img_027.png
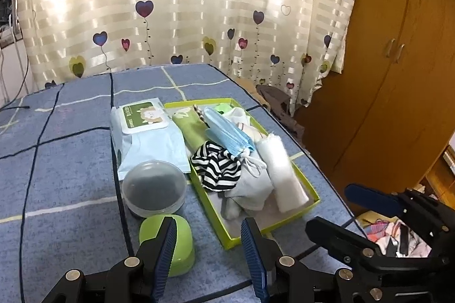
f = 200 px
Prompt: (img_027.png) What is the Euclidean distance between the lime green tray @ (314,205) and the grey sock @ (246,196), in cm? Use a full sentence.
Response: Measured point to point, the lime green tray @ (314,205) and the grey sock @ (246,196) are 10.4 cm apart.

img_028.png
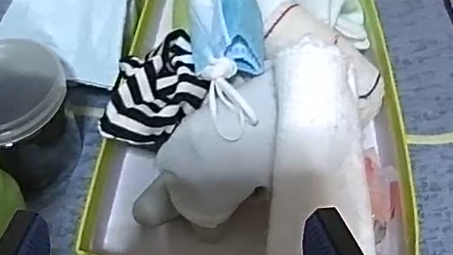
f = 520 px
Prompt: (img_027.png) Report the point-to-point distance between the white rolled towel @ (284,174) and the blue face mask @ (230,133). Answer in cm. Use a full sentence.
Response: As the crow flies, the white rolled towel @ (284,174) to the blue face mask @ (230,133) is 8.9 cm.

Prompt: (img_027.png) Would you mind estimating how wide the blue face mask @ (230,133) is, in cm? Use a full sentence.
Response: From the image, the width of the blue face mask @ (230,133) is estimated at 3.3 cm.

